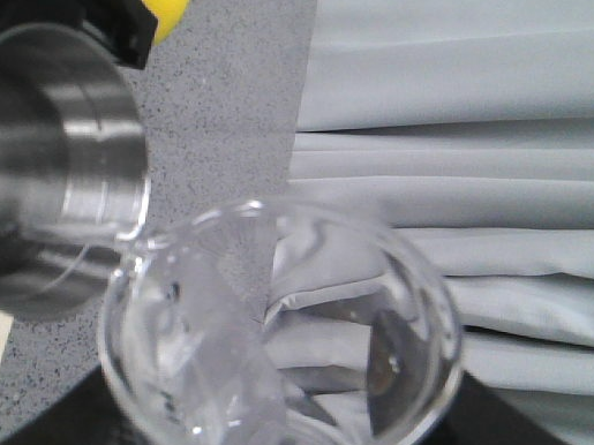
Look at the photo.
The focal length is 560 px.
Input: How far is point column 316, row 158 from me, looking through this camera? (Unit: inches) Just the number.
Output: 23.0
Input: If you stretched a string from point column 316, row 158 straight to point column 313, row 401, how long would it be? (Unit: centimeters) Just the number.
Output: 48.1
